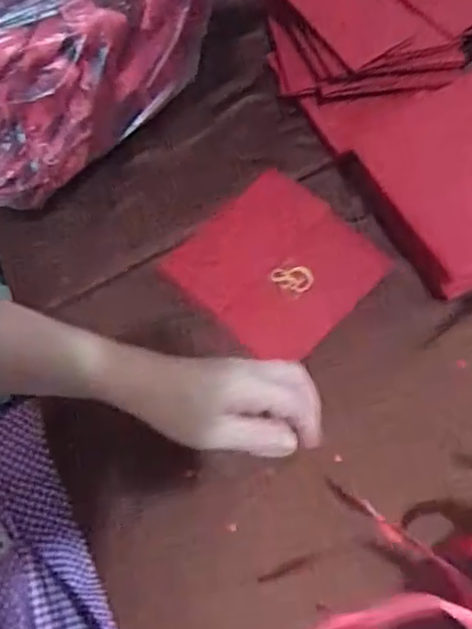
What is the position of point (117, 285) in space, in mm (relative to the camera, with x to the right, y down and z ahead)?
(-101, -26, 495)

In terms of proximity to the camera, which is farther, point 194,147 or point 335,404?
point 194,147

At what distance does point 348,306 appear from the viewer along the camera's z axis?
0.489 meters

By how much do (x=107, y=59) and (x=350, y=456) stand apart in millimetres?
346

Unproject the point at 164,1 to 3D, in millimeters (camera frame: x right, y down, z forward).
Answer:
(-55, -240, 434)

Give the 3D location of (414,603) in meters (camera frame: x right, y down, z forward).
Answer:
(0.087, 0.143, 0.313)

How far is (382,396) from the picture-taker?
47.1 centimetres

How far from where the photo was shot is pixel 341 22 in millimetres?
577

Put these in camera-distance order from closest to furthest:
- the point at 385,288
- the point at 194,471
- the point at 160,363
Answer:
the point at 160,363
the point at 194,471
the point at 385,288

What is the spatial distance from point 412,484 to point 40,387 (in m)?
0.272

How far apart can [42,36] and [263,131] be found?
0.216 m

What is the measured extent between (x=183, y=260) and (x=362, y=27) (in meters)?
0.308

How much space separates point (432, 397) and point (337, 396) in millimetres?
72

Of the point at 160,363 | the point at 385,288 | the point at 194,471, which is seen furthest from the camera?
the point at 385,288

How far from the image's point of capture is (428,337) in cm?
48.6

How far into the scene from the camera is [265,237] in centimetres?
49.5

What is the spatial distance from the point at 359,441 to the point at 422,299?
12.8 centimetres

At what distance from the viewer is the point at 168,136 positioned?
0.532 metres

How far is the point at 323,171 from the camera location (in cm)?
53.2

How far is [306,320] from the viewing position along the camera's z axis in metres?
0.482

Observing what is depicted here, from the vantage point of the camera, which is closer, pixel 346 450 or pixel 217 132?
pixel 346 450

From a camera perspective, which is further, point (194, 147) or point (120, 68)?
point (194, 147)

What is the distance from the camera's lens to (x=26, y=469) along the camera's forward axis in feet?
1.615
